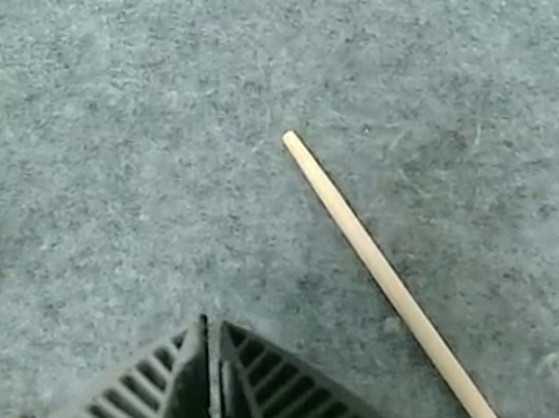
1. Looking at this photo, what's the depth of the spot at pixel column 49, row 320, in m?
0.184 m
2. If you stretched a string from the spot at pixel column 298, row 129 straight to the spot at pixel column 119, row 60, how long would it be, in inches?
2.2 in
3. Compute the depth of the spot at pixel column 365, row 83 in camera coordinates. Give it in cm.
21.0 cm
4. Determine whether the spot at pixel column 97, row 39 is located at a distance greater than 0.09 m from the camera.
Yes
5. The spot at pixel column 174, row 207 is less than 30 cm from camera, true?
Yes
